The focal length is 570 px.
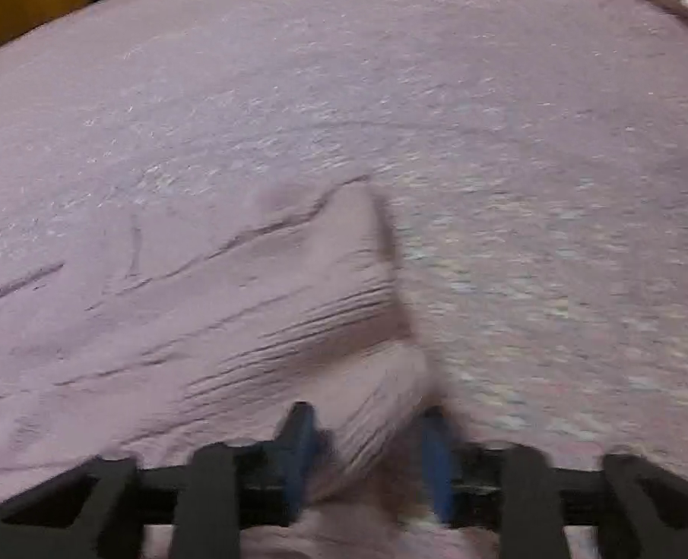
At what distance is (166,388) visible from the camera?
0.214 metres

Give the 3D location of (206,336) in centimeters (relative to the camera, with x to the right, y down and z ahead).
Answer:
(-5.6, 2.3, 23.0)

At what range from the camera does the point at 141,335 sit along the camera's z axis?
0.248 m

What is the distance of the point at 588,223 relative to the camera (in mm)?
260

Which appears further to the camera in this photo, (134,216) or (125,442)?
(134,216)

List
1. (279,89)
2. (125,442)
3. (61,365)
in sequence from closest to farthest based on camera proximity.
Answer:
(125,442) < (61,365) < (279,89)

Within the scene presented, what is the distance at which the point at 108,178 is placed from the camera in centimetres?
38.8

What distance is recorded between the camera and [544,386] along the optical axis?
8.11 inches

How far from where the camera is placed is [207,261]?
27.3 centimetres

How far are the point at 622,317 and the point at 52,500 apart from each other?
0.217 meters

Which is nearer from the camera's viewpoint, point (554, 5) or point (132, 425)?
point (132, 425)

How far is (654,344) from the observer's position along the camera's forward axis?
0.676 ft

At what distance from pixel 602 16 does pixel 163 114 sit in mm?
390

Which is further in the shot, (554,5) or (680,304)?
(554,5)

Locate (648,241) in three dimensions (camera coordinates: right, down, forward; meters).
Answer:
(0.143, -0.019, 0.244)

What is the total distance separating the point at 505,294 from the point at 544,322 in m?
0.023

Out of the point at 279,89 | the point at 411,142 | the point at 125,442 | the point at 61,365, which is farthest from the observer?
the point at 279,89

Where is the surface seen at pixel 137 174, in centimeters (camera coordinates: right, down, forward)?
(-14.5, -7.4, 37.9)

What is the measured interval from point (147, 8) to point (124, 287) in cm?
83.9

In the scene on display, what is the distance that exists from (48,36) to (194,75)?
83.8 cm

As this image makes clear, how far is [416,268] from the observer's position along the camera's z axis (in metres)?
0.263

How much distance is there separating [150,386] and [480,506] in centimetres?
16.5

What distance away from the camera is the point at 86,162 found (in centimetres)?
42.6
